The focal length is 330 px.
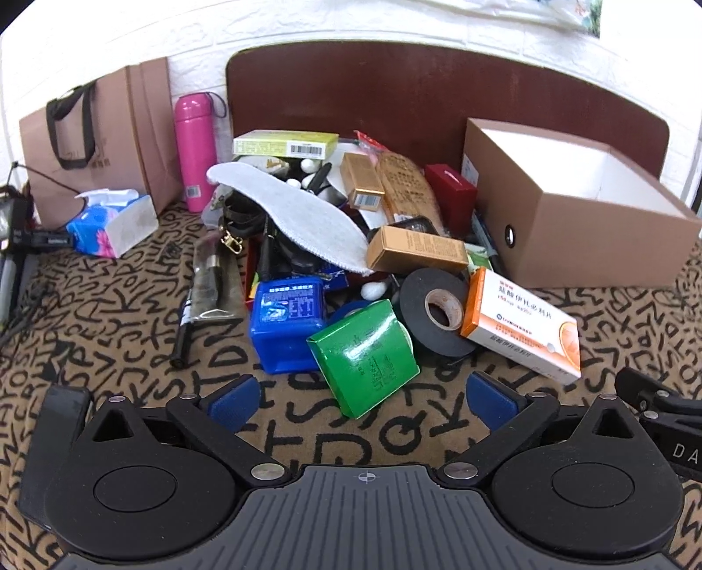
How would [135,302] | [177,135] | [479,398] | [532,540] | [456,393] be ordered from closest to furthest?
[532,540] → [479,398] → [456,393] → [135,302] → [177,135]

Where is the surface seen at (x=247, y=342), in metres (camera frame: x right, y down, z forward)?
(-0.099, 0.037, 0.266)

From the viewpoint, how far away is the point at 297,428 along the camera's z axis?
0.210 metres

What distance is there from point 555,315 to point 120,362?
0.403 metres

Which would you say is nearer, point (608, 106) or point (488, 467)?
point (488, 467)

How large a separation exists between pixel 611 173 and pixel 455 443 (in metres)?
0.560

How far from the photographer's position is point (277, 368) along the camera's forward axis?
0.787 ft

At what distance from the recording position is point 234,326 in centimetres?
28.2

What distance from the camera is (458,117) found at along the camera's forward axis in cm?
44.0

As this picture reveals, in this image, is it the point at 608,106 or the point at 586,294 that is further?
the point at 608,106

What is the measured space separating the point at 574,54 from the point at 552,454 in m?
0.646

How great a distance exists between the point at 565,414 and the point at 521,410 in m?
0.015

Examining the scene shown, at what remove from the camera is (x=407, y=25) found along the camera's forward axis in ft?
1.190

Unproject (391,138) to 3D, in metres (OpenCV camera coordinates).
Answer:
(0.042, -0.250, 0.468)

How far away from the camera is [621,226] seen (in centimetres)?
26.1

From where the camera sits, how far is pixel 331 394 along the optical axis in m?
0.230

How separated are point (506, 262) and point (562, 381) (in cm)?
15.4

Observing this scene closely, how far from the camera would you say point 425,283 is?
0.255m

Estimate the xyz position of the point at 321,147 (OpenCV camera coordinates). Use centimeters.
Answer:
(-4.8, -16.9, 33.9)

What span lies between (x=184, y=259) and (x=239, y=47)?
343 mm

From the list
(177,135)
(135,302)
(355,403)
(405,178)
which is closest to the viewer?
(355,403)

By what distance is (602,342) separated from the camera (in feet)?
0.866
